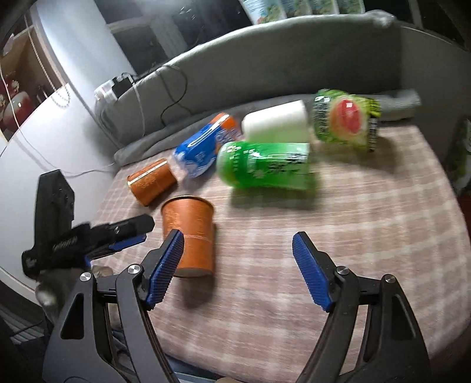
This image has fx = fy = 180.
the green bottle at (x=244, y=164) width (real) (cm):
5
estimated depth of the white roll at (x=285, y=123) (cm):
23
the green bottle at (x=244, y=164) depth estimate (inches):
9
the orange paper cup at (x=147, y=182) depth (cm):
30
